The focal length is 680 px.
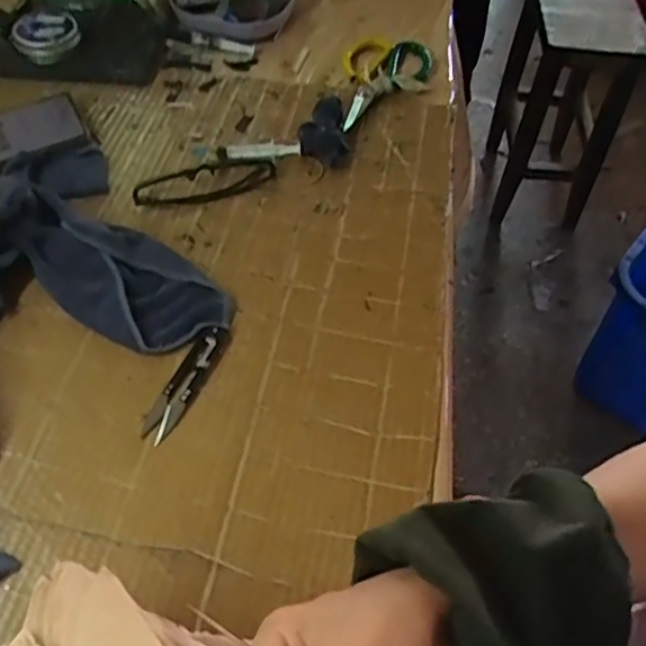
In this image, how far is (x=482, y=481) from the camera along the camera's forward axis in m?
1.433

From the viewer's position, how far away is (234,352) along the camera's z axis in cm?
54.1

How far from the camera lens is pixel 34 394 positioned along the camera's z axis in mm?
509

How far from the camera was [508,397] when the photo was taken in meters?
1.411

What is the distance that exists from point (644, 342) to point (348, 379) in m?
0.853

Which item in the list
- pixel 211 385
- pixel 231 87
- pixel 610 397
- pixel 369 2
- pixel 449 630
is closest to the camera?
pixel 449 630

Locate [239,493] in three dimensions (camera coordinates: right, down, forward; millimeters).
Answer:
(-58, 119, 473)

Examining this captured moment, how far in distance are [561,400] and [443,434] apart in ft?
3.232

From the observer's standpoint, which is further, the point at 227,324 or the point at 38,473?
the point at 227,324

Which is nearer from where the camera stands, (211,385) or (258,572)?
(258,572)

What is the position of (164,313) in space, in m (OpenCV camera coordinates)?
(-0.130, -0.008, 0.557)

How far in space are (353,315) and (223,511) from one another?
0.634 ft

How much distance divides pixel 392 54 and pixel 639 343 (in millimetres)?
714

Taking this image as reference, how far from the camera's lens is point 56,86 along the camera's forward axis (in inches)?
28.77

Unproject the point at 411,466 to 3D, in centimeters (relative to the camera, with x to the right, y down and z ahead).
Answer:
(6.3, 10.3, 48.7)

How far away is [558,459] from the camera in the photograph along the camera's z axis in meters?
1.427

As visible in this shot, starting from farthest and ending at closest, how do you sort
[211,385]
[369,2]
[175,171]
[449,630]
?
[369,2], [175,171], [211,385], [449,630]

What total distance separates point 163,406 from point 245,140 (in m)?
0.316

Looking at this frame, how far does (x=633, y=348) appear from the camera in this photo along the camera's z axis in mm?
1209

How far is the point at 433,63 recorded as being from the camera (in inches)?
31.51

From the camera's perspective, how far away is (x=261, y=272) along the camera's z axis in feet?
1.941

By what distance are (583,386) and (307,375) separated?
3.289 ft

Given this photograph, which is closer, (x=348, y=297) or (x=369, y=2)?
(x=348, y=297)
